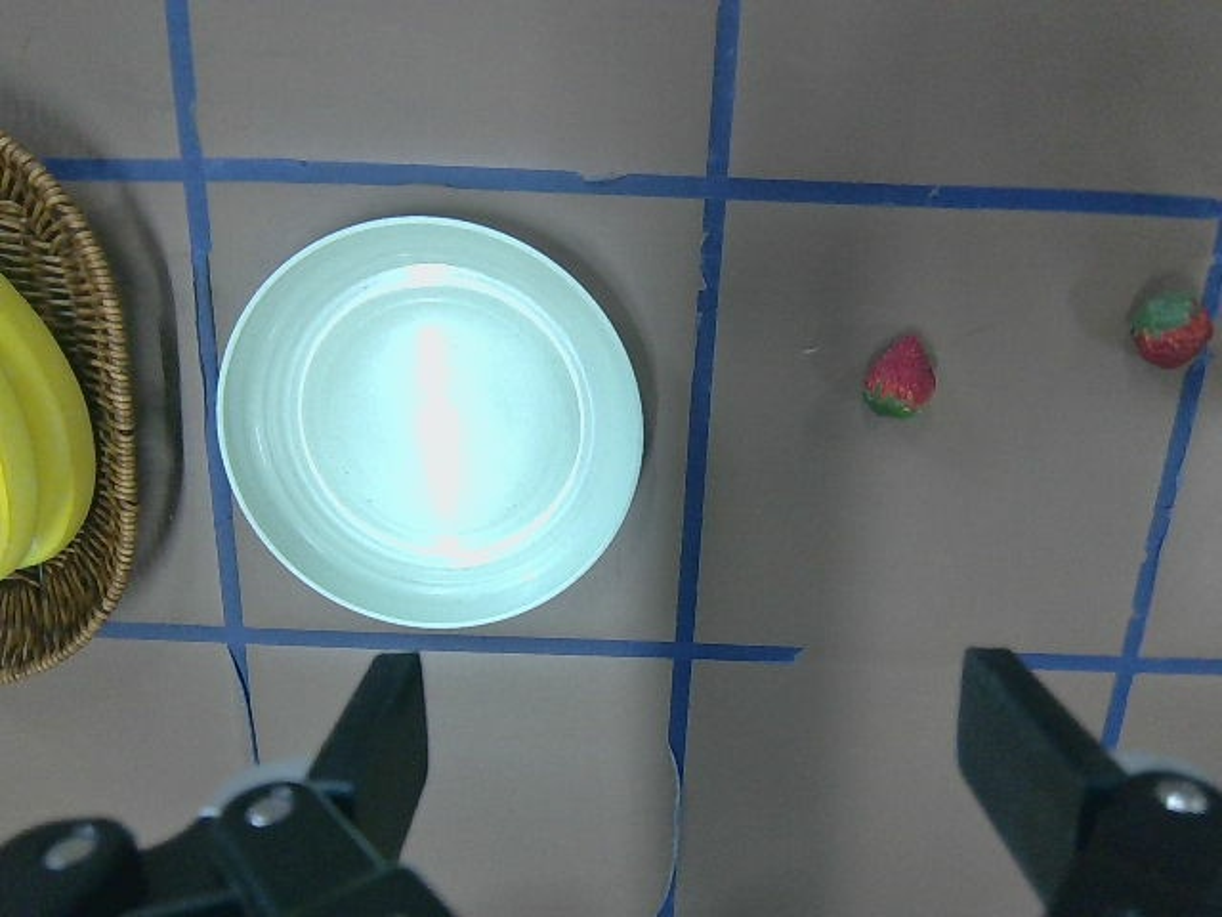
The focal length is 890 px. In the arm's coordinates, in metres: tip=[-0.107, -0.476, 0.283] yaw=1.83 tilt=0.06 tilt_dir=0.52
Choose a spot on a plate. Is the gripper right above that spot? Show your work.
Plate: pixel (428, 421)
Where the gripper would land: (652, 381)
Gap right in the picture: about -0.108 m
Gap up in the picture: about -0.016 m
Picture right, in the arm's axes = (cos(yaw), sin(yaw)) = (cos(1.83), sin(1.83)) = (-0.256, 0.967)
Picture up, in the arm's axes = (-sin(yaw), cos(yaw)) = (-0.967, -0.256)
Move = gap right * picture right + gap up * picture up = -0.108 * (-0.256, 0.967) + (-0.016) * (-0.967, -0.256) = (0.043, -0.100) m
Target = tip + move = (-0.107, -0.476) + (0.043, -0.100) = (-0.064, -0.576) m
Length of the move = sqrt(0.043^2 + (-0.100)^2) = 0.109 m
Lined up (within 0.02 m)? 0.109 >= 0.02, so no
